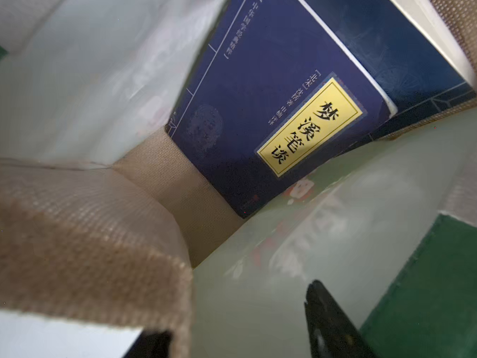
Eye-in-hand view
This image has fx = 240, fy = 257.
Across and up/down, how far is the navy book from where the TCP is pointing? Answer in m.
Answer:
Right 0.049m / up 0.063m
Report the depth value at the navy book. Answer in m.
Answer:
0.163m
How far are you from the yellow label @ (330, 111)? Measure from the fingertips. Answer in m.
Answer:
0.125m
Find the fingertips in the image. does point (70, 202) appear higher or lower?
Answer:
Higher
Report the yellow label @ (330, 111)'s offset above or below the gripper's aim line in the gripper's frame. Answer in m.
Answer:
Up 0.038m
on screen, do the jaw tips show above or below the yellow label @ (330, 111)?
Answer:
Below
